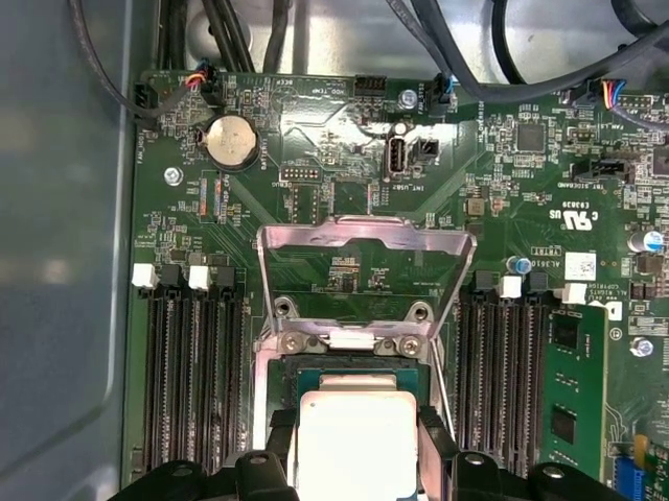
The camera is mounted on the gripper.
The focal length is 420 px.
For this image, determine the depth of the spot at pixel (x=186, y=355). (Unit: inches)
About 6.5 inches from the camera.

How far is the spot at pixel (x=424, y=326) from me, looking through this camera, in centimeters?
Roughly 16.7 centimeters.

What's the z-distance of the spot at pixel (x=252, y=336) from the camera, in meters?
The camera is 0.166 meters from the spot at pixel (x=252, y=336).

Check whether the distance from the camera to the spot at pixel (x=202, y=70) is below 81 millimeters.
no

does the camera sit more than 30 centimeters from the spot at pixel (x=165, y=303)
no

